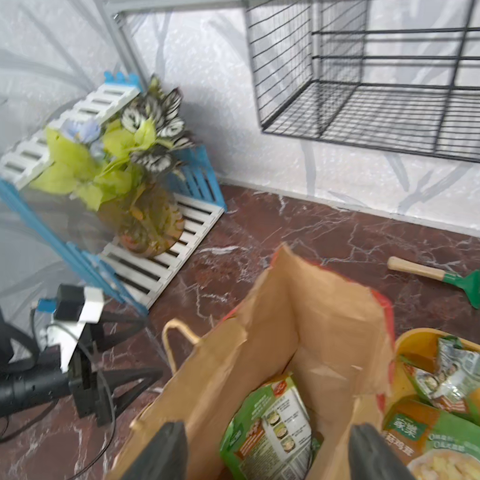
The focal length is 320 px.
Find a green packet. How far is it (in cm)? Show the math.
Position in the image: (270, 445)
Edges: (233, 475), (309, 423)
Size in pixels = sqrt((309 - 233)^2 + (475 - 423)^2) = 92 px
Real size: about 10.5 cm
Distance from the camera = focal length * real size / size in pixels = 320 * 10.5 / 92 = 36.5 cm
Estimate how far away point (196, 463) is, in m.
0.333
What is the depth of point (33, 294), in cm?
65.9
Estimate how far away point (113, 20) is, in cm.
63.3
